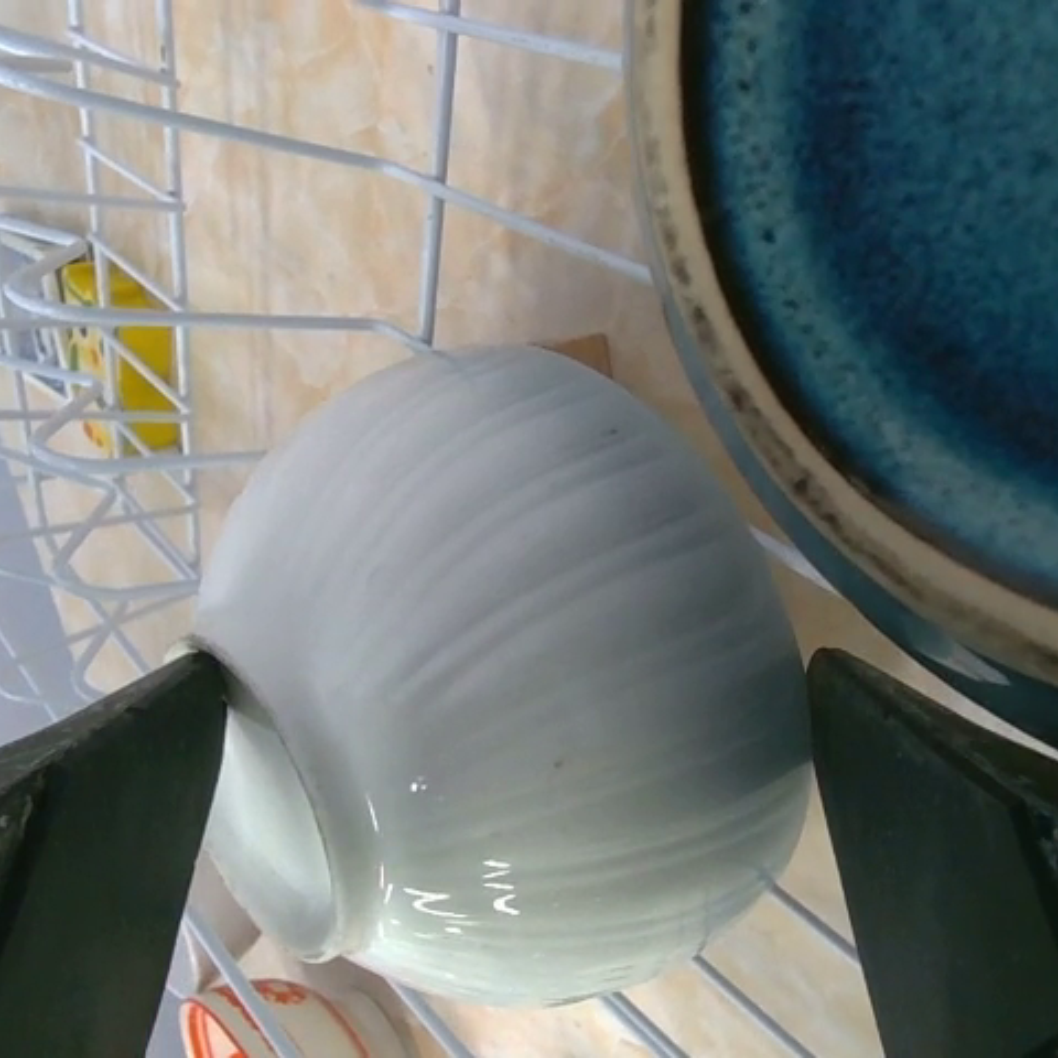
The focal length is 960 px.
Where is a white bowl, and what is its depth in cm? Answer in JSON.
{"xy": [512, 787], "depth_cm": 12.6}
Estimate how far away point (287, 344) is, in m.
0.278
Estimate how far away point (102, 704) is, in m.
0.115
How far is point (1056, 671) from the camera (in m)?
0.102
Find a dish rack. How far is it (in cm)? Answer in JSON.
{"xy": [117, 512], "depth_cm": 43.2}
